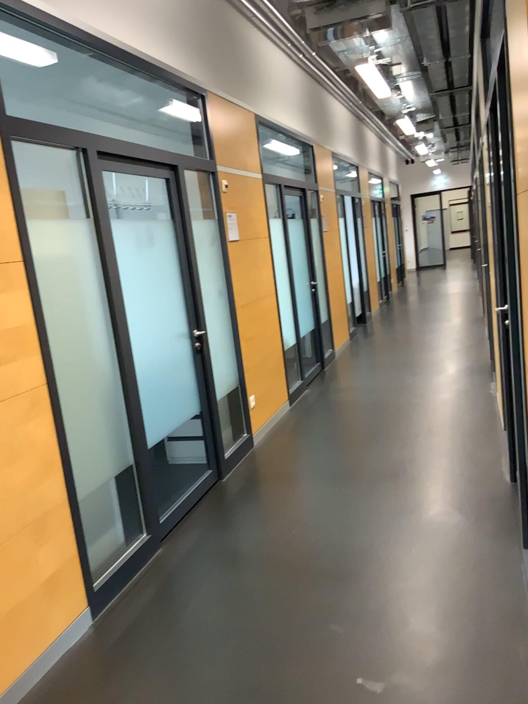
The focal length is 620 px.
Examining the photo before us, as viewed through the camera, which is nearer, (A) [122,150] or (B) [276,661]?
(B) [276,661]

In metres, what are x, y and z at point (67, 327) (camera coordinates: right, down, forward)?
(-0.87, -0.11, 2.73)

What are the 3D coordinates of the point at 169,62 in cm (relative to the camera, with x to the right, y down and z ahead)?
(-58, -176, 375)

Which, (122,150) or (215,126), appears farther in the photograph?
(215,126)

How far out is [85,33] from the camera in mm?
2926

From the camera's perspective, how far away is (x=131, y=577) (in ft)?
9.82

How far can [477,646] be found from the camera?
88.2 inches

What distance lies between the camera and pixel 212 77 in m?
4.46

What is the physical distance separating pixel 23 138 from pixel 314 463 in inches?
107

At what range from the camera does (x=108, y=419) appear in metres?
3.07

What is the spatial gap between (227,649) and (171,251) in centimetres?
227

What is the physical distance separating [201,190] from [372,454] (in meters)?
2.15

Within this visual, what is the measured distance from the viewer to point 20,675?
2.30 metres

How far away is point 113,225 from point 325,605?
2.04 meters

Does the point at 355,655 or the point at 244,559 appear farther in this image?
the point at 244,559

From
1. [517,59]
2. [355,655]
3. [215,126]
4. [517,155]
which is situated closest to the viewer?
[517,59]

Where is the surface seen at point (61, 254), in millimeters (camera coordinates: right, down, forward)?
(-901, -434, 2757)

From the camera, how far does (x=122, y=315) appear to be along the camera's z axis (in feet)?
10.2

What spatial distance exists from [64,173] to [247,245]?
205 cm

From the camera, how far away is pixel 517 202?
1973 millimetres

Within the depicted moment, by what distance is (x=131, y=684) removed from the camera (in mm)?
2270

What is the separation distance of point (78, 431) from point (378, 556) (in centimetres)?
150

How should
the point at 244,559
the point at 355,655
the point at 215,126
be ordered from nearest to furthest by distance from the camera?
the point at 355,655 < the point at 244,559 < the point at 215,126
